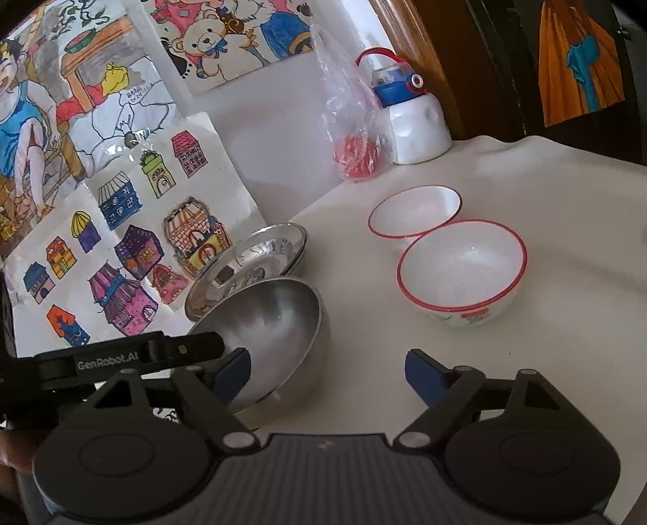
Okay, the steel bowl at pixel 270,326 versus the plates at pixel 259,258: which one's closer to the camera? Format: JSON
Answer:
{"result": "steel bowl"}
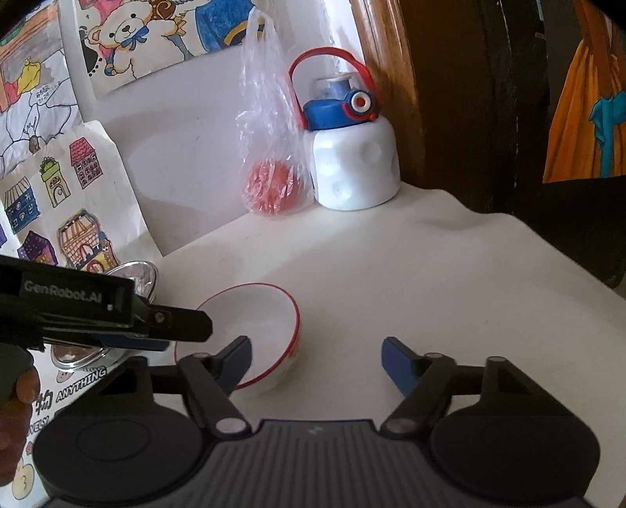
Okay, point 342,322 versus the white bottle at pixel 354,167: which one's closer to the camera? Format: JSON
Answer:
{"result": "point 342,322"}
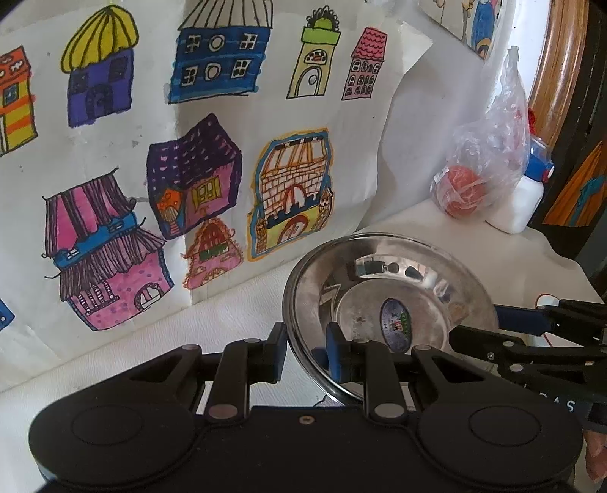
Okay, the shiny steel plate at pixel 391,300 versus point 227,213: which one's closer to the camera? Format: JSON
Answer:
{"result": "point 227,213"}
